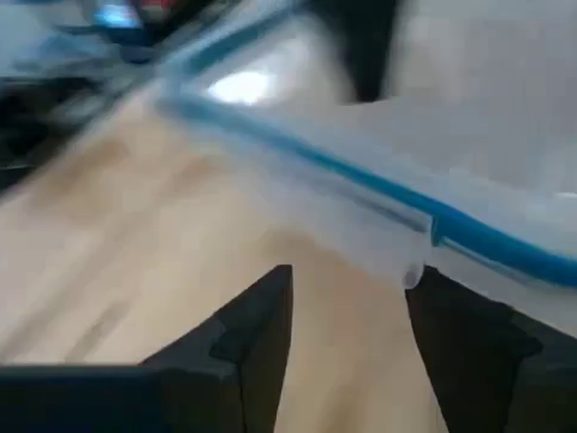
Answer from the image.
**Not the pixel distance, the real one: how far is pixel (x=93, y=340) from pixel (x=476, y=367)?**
~0.165 meters

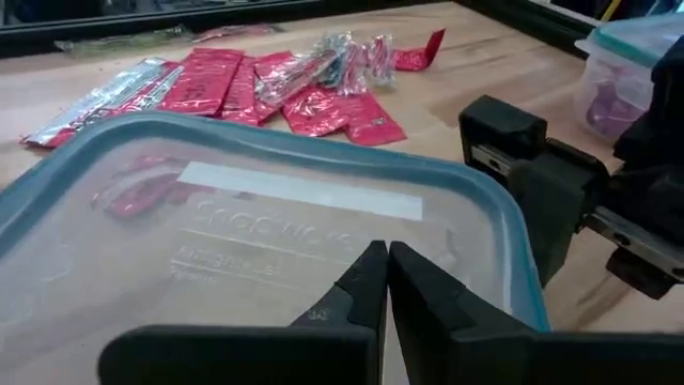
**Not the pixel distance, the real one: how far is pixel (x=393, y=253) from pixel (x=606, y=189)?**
~0.156 meters

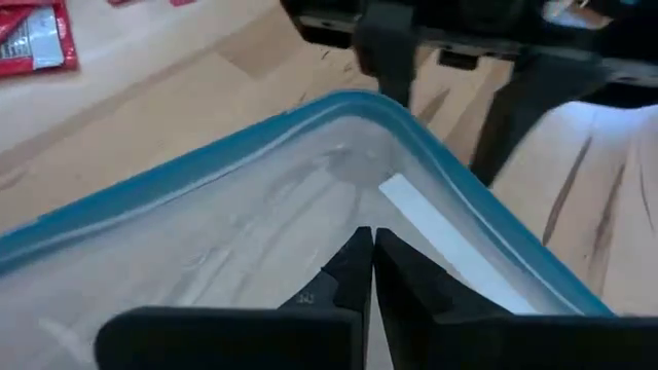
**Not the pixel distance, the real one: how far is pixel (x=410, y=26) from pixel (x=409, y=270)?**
~0.099 meters

